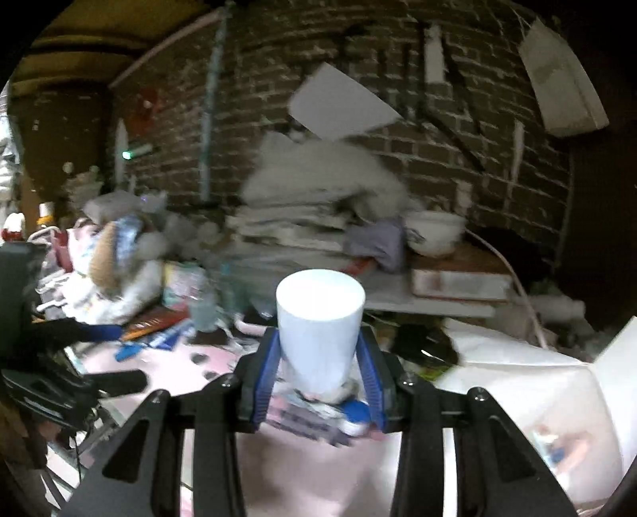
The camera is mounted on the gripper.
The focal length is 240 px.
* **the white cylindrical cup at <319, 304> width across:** 1.3 inches
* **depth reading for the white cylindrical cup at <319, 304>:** 3.8 inches
